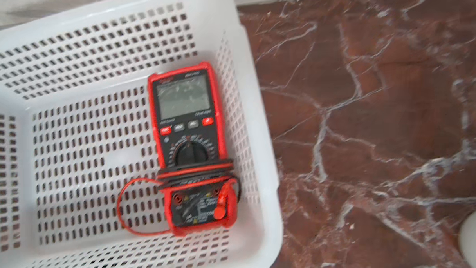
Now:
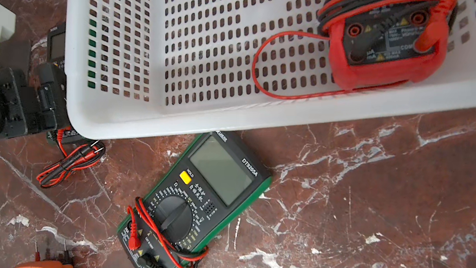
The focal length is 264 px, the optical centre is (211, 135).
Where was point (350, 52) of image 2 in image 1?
[176, 216]
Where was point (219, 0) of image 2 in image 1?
[85, 144]
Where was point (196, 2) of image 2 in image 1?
[64, 145]
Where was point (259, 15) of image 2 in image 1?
[120, 159]
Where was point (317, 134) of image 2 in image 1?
hidden
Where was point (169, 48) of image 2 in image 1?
[40, 188]
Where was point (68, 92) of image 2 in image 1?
out of view
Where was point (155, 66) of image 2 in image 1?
[26, 207]
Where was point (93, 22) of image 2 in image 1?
out of view
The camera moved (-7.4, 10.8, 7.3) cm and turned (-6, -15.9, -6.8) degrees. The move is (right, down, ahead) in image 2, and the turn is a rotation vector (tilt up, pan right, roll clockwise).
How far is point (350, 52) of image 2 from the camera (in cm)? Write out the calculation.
In image 1: (176, 216)
Lens distortion: small, but non-square pixels can throw off triangulation
Depth by eye ≈ 20.1 cm
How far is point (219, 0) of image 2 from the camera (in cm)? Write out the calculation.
In image 1: (85, 144)
Lens distortion: small, but non-square pixels can throw off triangulation
Depth by eye ≈ 31.5 cm
